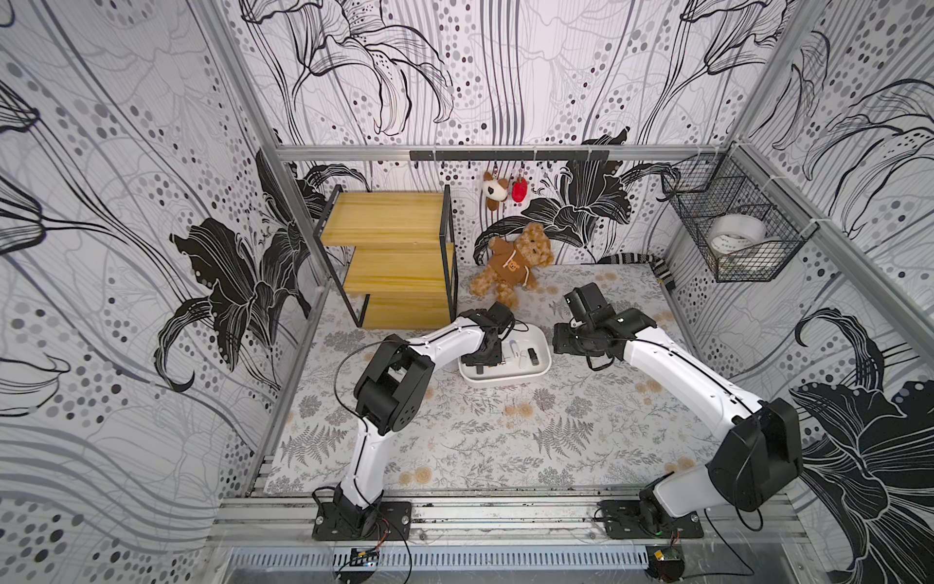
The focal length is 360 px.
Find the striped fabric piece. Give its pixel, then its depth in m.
(659, 264), 1.232 m
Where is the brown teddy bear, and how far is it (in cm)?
(511, 266), 112.5 cm
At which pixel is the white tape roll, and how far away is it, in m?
(733, 231), 0.735 m
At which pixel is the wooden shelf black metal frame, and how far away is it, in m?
(402, 242), 0.812 m
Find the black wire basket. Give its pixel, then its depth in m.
(746, 225), 0.739 m
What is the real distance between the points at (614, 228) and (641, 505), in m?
0.806
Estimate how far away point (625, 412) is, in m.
0.906
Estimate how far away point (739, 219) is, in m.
0.746
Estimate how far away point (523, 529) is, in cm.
74.5
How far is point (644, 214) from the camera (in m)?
1.125
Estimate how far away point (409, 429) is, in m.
0.884
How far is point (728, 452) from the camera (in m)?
0.437
